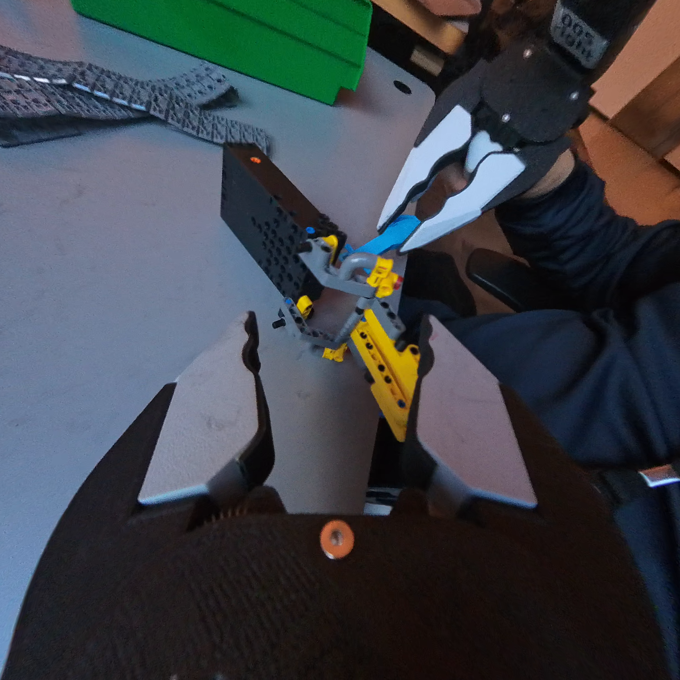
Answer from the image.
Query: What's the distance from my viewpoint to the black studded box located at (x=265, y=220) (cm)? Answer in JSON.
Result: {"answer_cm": 18.7}
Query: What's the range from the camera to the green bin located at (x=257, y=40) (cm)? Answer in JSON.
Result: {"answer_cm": 30.3}
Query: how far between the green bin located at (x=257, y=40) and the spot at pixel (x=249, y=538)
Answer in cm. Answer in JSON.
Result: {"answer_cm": 44.0}
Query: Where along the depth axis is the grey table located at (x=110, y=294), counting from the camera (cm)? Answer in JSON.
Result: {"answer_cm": 17.6}
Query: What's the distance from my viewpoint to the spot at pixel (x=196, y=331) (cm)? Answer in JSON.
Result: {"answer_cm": 18.5}
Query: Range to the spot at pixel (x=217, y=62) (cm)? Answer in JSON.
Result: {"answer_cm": 31.6}
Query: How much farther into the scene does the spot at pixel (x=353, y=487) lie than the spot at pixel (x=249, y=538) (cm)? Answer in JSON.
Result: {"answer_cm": 13.0}
